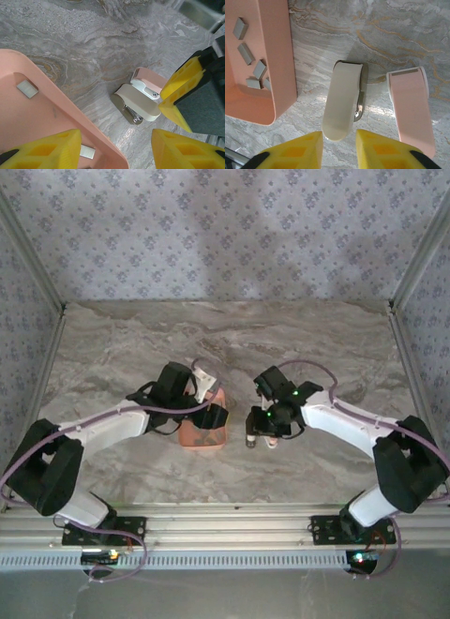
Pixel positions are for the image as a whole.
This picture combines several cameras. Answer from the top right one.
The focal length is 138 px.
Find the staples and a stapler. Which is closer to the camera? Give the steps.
Staples: at (245, 53), depth ≈ 17.9 cm
Stapler: at (342, 98), depth ≈ 10.6 cm
Comparison: 10.6 < 17.9
Closer to the camera: stapler
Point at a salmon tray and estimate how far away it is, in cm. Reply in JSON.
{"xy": [281, 52], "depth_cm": 13.7}
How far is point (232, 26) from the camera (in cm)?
18.1
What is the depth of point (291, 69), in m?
0.157
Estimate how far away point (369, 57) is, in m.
0.129
